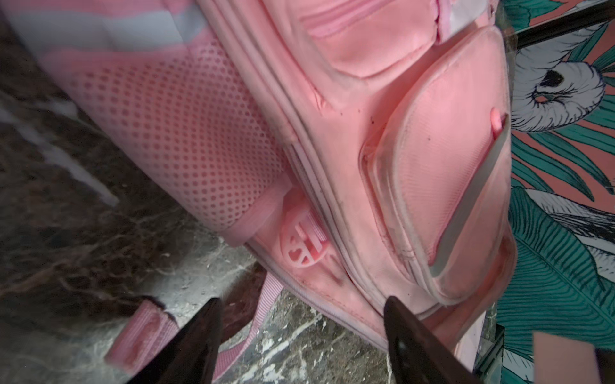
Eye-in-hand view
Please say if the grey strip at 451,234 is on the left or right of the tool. Right.
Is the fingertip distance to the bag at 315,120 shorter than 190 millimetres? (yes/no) Yes.
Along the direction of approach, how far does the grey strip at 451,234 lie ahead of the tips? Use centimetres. Approximately 6.1 centimetres.
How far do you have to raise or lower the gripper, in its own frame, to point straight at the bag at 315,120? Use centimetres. Up: 7.0 centimetres.
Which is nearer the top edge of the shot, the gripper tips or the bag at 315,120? The bag at 315,120.
